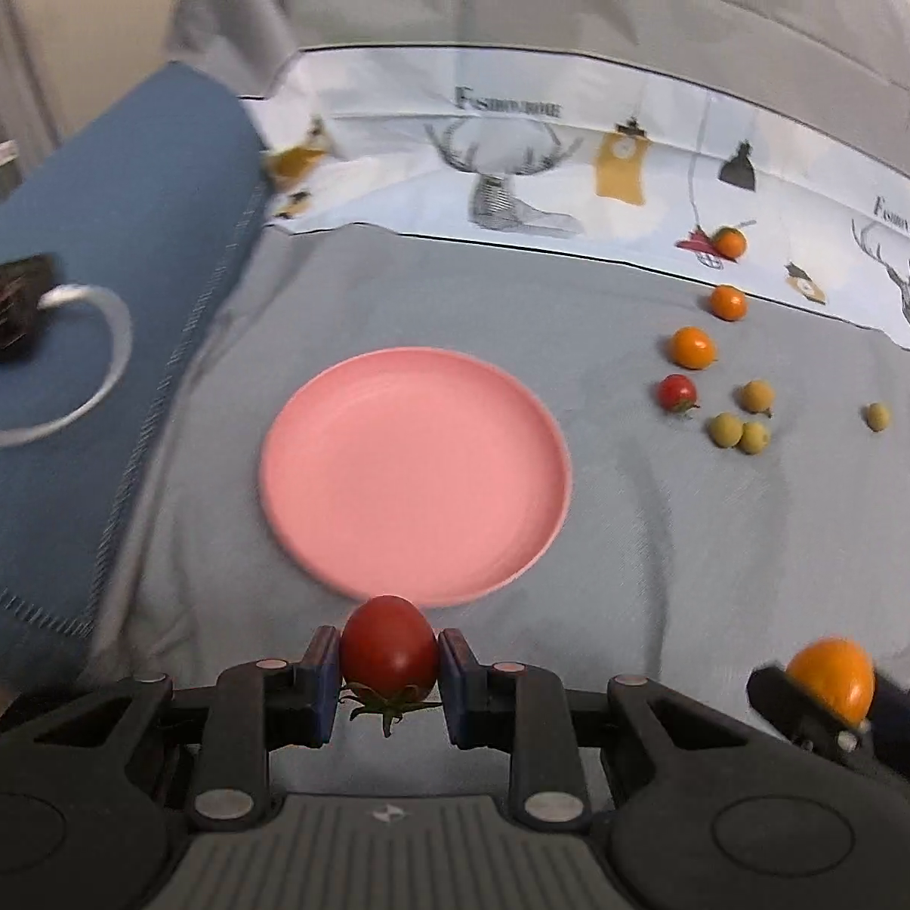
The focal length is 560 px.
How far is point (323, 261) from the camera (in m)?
0.487
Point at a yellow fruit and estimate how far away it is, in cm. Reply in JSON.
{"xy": [723, 427], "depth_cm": 38.7}
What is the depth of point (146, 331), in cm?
34.3
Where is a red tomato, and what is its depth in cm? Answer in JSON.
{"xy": [677, 393], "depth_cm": 39.8}
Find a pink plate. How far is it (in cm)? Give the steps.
Location: (417, 475)
Endpoints: (262, 457), (570, 493)
Size in pixels = sqrt((570 - 262)**2 + (493 - 457)**2) = 310 px
True size ~ 19.9 cm
Distance from the camera = focal length * true size / size in pixels = 560 * 19.9 / 310 = 35.9 cm
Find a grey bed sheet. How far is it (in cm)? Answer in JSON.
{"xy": [694, 564], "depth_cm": 34.0}
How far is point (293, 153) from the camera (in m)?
0.526
